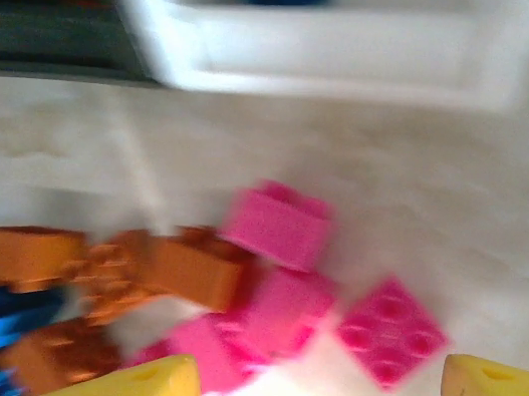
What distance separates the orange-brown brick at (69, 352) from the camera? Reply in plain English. 16.4 cm from the camera.
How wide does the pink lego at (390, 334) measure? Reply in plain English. Looks like 2.9 cm.
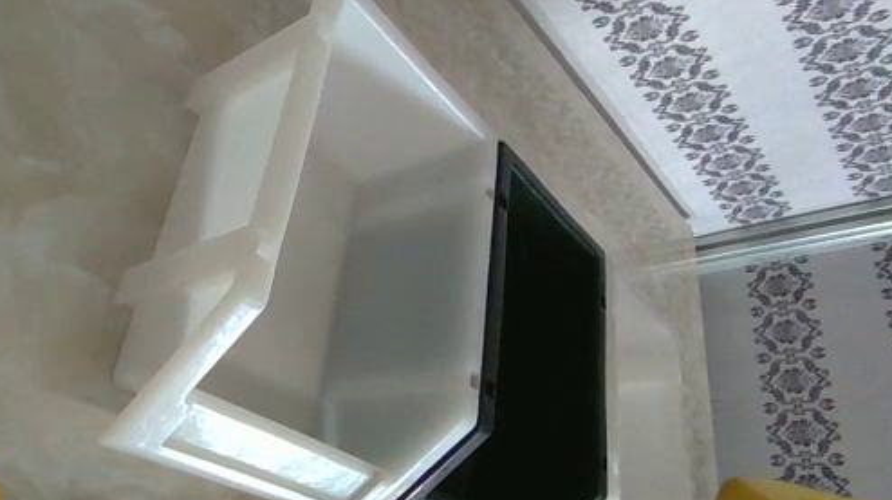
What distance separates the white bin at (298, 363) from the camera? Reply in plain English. 31.4 cm from the camera.
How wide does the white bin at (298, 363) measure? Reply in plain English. Looks like 13.2 cm.
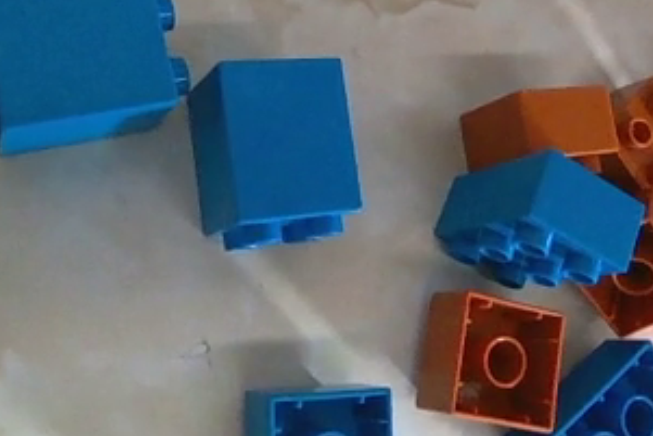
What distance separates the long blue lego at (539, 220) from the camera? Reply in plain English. 20.7 cm from the camera.
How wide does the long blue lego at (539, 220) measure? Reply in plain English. Looks like 5.5 cm.
